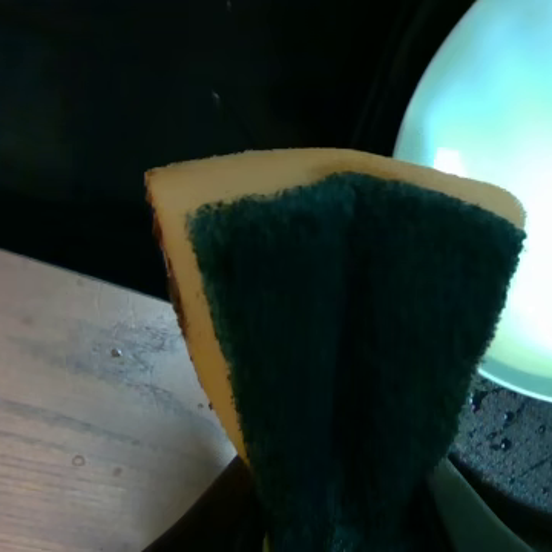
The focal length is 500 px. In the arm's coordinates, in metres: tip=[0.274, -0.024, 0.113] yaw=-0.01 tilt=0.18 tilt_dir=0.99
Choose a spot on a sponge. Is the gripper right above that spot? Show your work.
Sponge: pixel (344, 396)
Spot straight below the gripper: (310, 267)
Error right in the image ≈ -0.001 m
Error up in the image ≈ 0.028 m, after correcting for the viewing angle (in raw pixels, the point is below the landing spot)
Image right, in the arm's axes = (cos(yaw), sin(yaw)) = (cos(-0.01), sin(-0.01)) = (1.000, -0.010)
Image up, in the arm's axes = (-sin(yaw), cos(yaw)) = (0.010, 1.000)
Move = error right · image right + error up · image up = -0.001 · (1.000, -0.010) + 0.028 · (0.010, 1.000) = (-0.001, 0.028) m
Target = tip + move = (0.274, -0.024) + (-0.001, 0.028) = (0.273, 0.004) m
Length of the move = √((-0.001)² + 0.028²) = 0.028 m
Lined up (within 0.02 m)? 0.028 ≥ 0.02, so no
